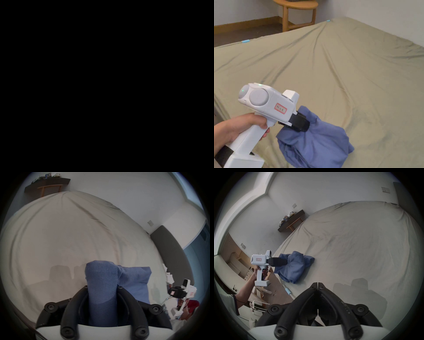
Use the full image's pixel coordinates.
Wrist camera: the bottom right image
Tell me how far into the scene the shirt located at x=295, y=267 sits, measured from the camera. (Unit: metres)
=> 0.267
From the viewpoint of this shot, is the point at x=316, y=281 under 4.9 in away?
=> no
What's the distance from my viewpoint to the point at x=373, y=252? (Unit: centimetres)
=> 17.8
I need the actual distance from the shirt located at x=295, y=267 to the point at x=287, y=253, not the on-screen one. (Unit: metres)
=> 0.335
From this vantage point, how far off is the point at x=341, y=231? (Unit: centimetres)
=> 34.1
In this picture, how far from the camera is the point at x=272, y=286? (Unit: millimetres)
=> 1252
